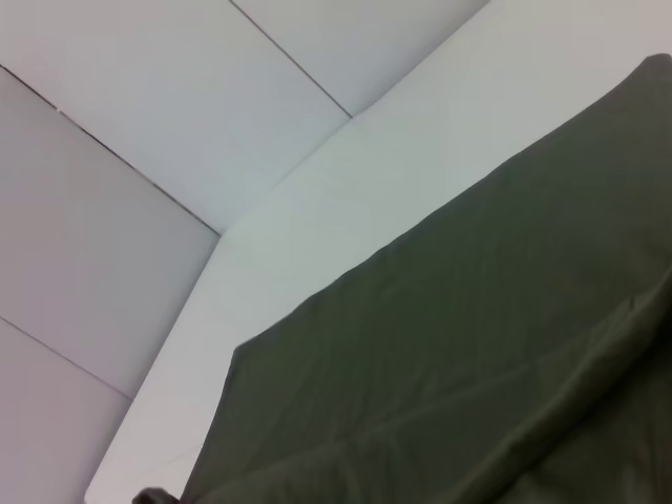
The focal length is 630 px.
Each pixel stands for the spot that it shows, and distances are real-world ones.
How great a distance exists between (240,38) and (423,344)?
685 mm

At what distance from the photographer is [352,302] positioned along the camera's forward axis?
0.593 meters

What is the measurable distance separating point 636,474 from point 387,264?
1.140 ft

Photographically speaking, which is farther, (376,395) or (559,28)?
(559,28)

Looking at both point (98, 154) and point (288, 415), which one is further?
point (98, 154)

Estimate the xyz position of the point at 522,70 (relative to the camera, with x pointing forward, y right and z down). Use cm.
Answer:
(63.5, 17.9, -18.2)

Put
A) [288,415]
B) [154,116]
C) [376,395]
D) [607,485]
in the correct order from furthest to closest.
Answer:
[154,116]
[288,415]
[376,395]
[607,485]

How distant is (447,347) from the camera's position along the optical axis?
16.67 inches

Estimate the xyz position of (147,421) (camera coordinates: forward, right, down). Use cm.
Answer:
(87.9, -26.7, 23.0)

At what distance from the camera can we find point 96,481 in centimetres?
88.7

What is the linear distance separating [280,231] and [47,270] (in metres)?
0.370

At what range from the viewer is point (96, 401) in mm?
962

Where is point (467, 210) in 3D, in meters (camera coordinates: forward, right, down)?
(0.531, 0.105, -0.036)

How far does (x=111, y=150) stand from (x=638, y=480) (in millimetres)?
1089

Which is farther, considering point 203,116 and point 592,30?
point 203,116

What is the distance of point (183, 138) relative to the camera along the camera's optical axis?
3.658 ft

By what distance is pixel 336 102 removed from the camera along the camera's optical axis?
1017 mm

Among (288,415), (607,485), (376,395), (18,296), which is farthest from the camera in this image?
(18,296)

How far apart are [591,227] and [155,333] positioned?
84.6cm

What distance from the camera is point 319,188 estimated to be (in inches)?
37.10

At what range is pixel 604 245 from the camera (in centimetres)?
36.8

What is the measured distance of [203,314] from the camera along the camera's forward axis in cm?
100.3

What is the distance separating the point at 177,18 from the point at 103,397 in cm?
58.4
